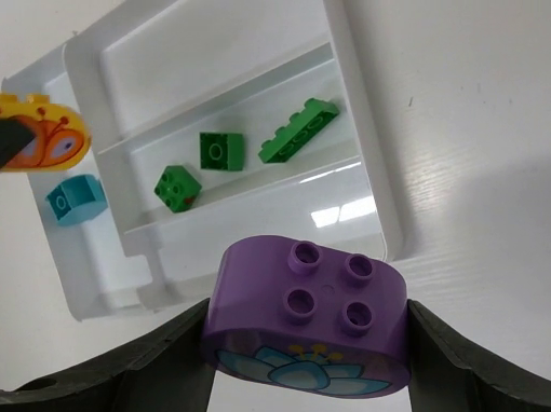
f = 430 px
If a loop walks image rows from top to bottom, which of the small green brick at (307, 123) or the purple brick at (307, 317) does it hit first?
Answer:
the small green brick
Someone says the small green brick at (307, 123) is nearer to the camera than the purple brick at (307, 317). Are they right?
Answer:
no
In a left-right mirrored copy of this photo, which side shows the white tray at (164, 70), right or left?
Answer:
right
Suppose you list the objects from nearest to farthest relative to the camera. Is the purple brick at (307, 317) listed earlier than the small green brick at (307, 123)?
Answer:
yes
